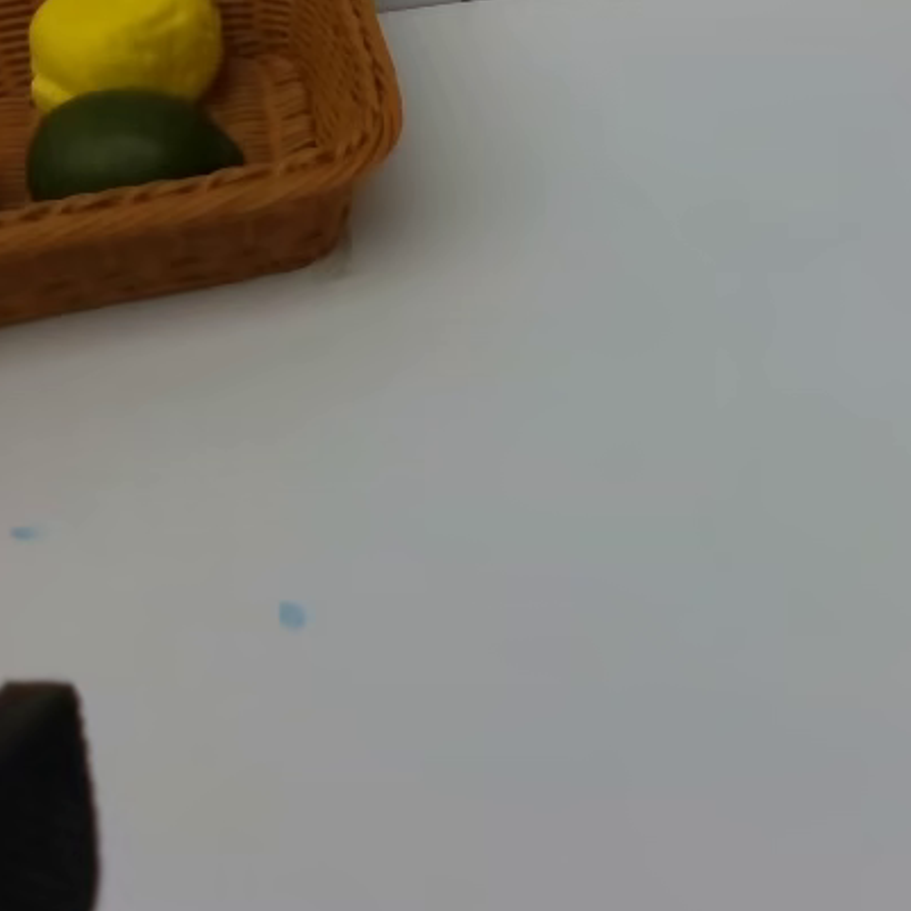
the orange basket at (187, 235) side-to-side offset from the jaws (centimeters; use signs: + is right): -13.8
fingers to the orange basket at (187, 235) forward along the tool axis (centimeters): 37.3
